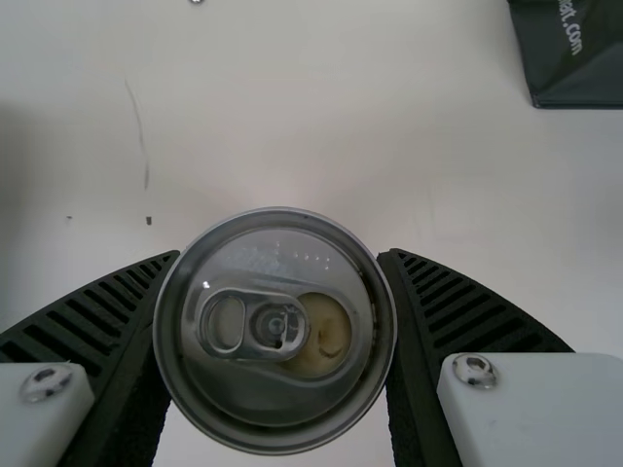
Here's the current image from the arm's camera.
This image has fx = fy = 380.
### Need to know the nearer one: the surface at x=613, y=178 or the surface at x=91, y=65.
The surface at x=91, y=65

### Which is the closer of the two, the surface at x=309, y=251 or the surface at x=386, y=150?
The surface at x=309, y=251

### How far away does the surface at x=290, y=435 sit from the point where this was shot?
About 0.087 m

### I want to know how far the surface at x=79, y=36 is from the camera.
About 0.308 m

